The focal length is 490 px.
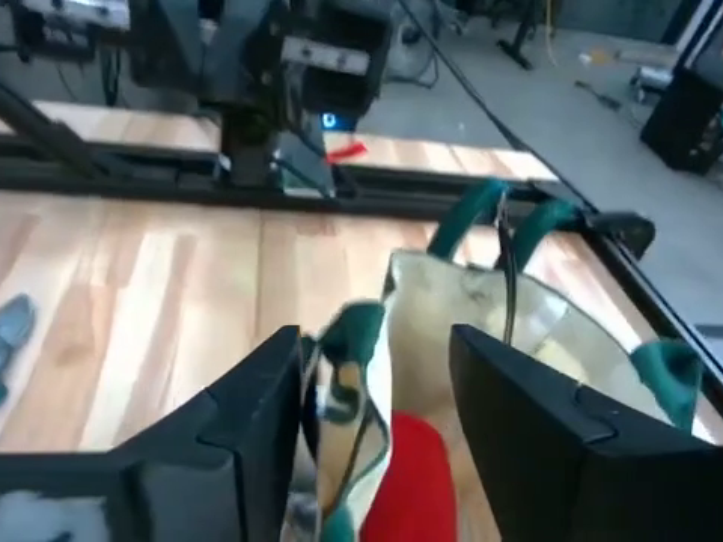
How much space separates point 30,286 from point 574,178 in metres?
2.629

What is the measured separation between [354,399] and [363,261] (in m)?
0.352

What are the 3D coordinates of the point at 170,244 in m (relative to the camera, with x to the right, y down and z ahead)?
(-0.162, -0.022, 0.410)

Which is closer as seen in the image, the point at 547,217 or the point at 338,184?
the point at 547,217

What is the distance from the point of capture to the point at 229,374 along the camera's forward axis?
78mm

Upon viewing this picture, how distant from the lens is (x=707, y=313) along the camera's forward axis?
1.869 meters

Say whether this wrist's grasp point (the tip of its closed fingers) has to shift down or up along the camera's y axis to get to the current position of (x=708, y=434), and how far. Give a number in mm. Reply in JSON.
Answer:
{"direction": "down", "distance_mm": 102}

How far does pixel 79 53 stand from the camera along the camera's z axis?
9.38 inches

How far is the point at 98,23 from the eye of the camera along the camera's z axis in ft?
0.753

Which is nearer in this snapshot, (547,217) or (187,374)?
(547,217)

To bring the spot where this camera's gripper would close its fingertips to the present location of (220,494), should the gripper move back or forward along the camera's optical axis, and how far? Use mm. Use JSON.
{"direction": "back", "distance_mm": 59}

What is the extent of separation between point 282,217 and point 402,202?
124 mm

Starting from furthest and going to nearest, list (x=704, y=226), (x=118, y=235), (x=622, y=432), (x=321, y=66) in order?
(x=704, y=226) > (x=118, y=235) > (x=321, y=66) > (x=622, y=432)

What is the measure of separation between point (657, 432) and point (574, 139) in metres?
3.261

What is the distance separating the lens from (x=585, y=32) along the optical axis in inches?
182.34

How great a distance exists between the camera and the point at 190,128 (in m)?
0.560

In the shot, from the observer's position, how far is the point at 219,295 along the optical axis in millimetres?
376

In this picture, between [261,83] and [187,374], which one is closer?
[261,83]

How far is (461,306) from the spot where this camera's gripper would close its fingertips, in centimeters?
12.7

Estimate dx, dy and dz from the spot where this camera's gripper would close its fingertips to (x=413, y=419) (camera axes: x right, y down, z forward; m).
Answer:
(0.018, 0.050, 0.117)

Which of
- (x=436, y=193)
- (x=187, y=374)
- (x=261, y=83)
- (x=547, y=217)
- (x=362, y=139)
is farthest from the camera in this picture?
(x=362, y=139)

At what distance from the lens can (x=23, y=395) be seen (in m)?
0.283

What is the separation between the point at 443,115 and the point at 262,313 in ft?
8.962

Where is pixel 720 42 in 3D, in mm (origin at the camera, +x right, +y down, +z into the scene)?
(2167, -1378, 3021)

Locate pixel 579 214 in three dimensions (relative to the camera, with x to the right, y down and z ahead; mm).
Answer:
(234, -61, 537)

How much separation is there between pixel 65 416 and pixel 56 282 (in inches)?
4.67

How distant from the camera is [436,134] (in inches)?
104.74
